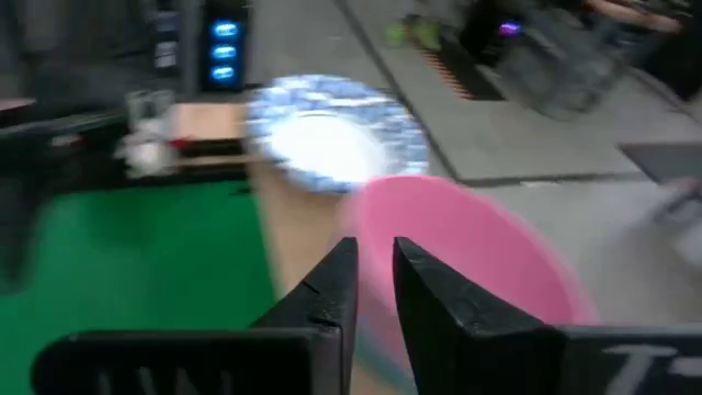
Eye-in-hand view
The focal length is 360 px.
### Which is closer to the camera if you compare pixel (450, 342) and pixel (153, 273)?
Pixel (450, 342)

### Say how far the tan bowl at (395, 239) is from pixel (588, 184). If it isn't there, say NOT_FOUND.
NOT_FOUND

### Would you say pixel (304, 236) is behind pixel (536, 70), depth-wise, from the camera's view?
No

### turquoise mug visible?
No

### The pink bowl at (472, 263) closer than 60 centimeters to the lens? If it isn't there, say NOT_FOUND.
Yes

